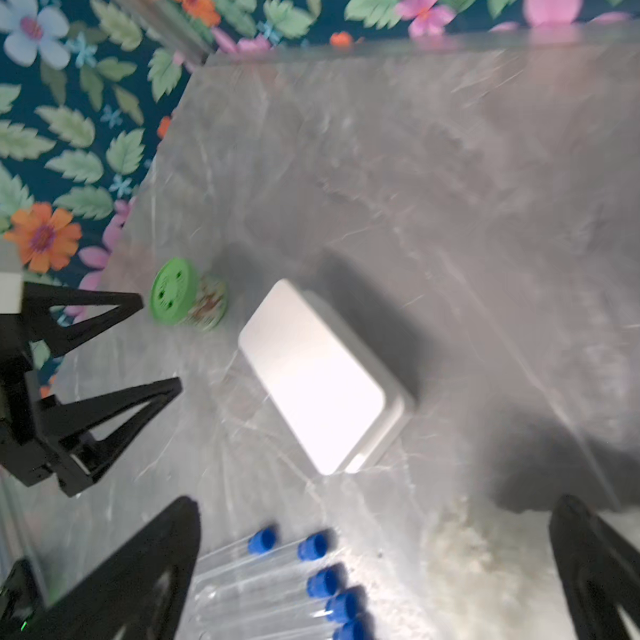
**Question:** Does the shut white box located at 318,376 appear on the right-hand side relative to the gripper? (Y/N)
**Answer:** N

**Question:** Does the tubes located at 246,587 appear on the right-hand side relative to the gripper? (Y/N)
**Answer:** N

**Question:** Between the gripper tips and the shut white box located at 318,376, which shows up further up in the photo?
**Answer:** the shut white box located at 318,376

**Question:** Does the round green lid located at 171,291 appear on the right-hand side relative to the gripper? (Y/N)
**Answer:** N

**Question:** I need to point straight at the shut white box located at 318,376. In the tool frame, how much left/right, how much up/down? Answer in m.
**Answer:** 0.034 meters to the left / 0.063 meters down

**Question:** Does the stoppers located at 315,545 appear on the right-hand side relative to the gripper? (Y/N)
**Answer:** N

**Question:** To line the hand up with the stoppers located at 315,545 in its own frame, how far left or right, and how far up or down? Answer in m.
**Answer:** 0.039 meters to the left / 0.180 meters down

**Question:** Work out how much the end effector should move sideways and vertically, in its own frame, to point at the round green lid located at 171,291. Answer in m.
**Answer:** 0.209 meters to the left / 0.064 meters down

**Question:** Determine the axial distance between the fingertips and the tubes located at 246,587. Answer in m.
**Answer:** 0.111 meters

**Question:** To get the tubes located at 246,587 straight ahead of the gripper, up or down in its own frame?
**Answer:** down

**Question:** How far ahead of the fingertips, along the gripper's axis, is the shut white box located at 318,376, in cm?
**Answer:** 14.5 centimeters

